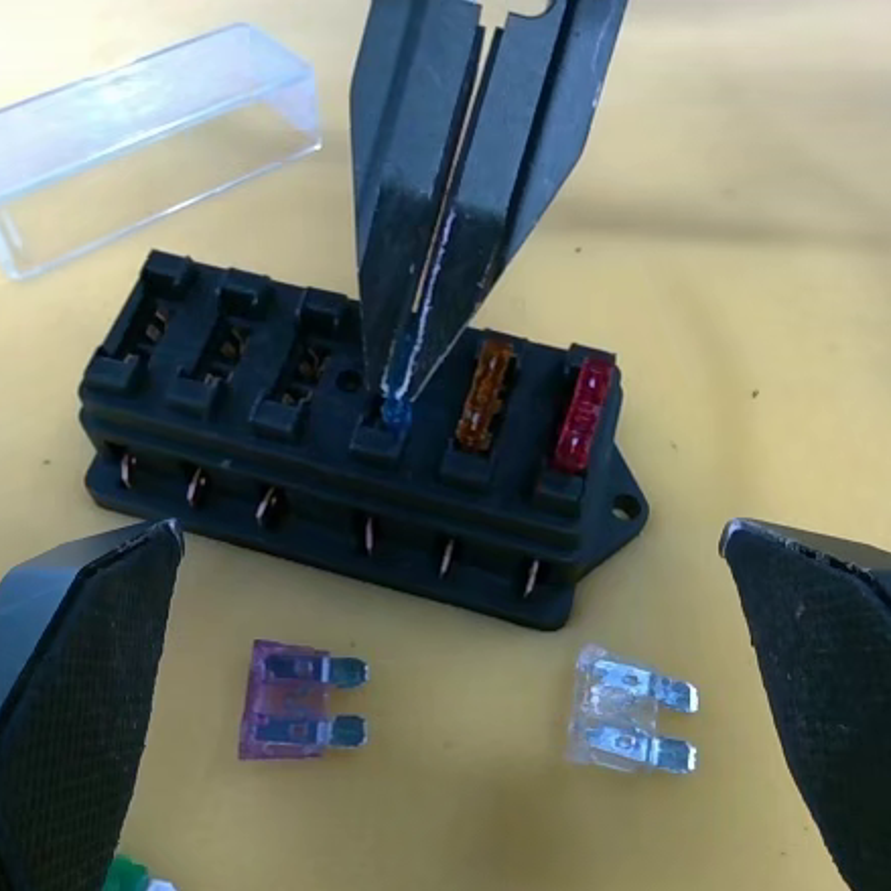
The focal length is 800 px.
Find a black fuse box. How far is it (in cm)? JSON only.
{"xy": [234, 425], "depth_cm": 14.0}
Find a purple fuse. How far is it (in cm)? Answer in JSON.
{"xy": [287, 723], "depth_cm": 12.8}
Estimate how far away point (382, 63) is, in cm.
10.4
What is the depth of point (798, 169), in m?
0.215
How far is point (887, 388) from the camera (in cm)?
17.1
